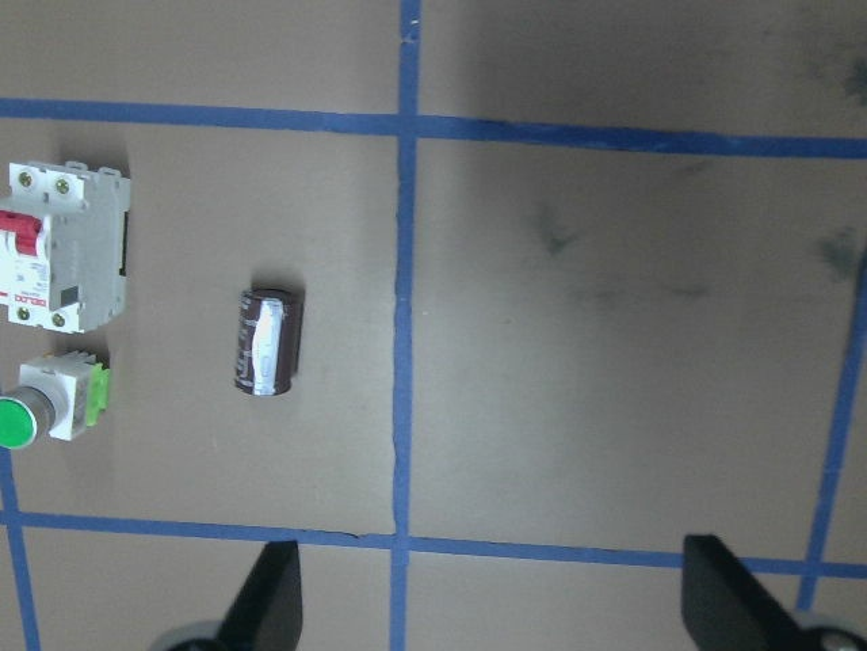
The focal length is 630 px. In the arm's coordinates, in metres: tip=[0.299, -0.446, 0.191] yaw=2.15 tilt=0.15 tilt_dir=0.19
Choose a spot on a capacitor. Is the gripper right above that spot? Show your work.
Capacitor: pixel (268, 335)
Spot straight below the gripper: (478, 350)
Error right in the picture ≈ -0.106 m
Error up in the picture ≈ 0.015 m
Picture right, in the arm's axes = (cos(yaw), sin(yaw)) = (cos(2.15), sin(2.15)) = (-0.547, 0.837)
Picture up, in the arm's axes = (-sin(yaw), cos(yaw)) = (-0.837, -0.547)
Move = error right * picture right + error up * picture up = -0.106 * (-0.547, 0.837) + 0.015 * (-0.837, -0.547) = (0.045, -0.097) m
Target = tip + move = (0.299, -0.446) + (0.045, -0.097) = (0.344, -0.543) m
Length of the move = sqrt(0.045^2 + (-0.097)^2) = 0.107 m
Lined up (within 0.02 m)? 0.107 >= 0.02, so no
